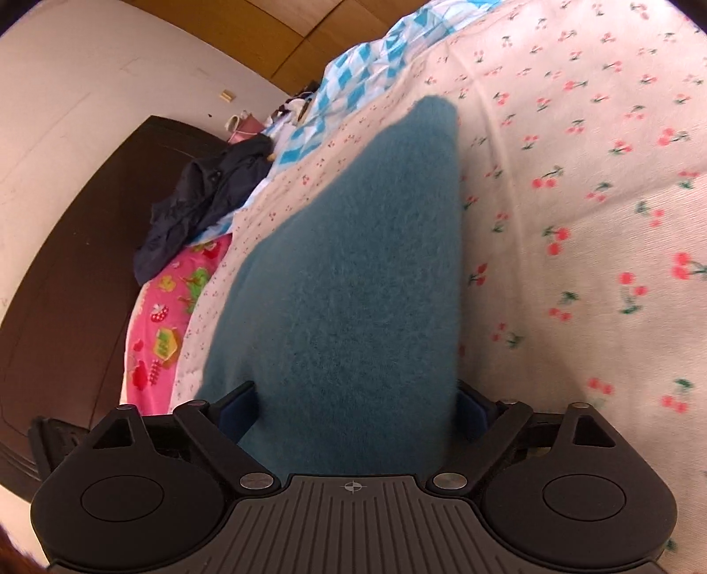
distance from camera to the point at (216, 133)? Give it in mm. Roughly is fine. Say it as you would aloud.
one thousand three hundred ninety-three millimetres

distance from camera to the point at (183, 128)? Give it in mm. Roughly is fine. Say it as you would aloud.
one thousand one hundred forty-four millimetres

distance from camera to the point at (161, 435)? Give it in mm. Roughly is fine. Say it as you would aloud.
seventy-two millimetres

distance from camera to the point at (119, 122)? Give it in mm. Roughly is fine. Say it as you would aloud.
one thousand ten millimetres

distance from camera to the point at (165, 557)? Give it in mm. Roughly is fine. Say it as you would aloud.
thirty-three millimetres

